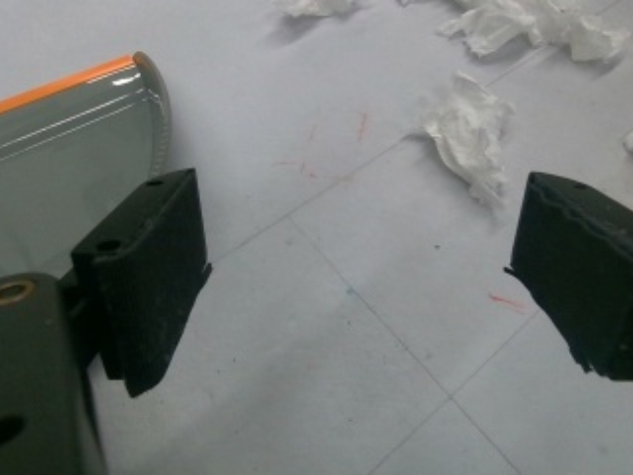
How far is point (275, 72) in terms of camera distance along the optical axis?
0.743ft

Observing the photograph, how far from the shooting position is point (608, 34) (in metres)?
0.21

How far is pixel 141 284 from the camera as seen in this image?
0.08m

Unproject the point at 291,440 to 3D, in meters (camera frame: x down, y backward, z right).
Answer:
(0.064, -0.135, -0.008)

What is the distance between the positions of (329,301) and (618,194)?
0.13 metres

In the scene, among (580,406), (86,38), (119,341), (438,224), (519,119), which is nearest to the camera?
(119,341)

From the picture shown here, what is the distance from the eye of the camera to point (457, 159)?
181 millimetres

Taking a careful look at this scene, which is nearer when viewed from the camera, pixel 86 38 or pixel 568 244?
pixel 568 244

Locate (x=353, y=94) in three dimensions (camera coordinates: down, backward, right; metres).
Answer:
(-0.072, -0.216, 0.019)

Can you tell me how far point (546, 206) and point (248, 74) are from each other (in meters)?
0.18

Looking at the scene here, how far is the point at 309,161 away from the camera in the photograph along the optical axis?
7.63 inches

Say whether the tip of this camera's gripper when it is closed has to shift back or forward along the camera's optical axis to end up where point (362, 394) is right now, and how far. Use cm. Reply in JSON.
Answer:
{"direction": "forward", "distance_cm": 3.3}

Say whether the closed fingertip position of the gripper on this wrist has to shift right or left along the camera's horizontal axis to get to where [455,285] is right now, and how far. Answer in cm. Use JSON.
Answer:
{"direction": "right", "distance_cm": 4.3}

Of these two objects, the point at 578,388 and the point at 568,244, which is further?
the point at 578,388

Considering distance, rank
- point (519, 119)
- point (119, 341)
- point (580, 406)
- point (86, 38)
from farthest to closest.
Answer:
point (86, 38)
point (519, 119)
point (580, 406)
point (119, 341)

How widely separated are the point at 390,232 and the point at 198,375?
8.9cm

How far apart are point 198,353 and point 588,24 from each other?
9.60 inches

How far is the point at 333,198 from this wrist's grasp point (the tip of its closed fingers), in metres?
0.08

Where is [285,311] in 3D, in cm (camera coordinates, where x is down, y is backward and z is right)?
(2.7, -15.7, -1.1)

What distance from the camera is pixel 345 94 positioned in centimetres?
21.6

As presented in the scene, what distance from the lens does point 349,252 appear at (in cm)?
16.9

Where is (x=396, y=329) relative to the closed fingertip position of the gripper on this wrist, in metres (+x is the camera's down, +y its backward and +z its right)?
(0.037, -0.045, 0.019)

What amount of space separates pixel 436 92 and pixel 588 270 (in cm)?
15.6

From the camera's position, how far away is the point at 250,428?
13.7cm

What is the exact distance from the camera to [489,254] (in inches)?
6.52

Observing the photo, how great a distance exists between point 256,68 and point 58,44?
0.11 m

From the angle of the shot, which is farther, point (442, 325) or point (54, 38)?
point (54, 38)
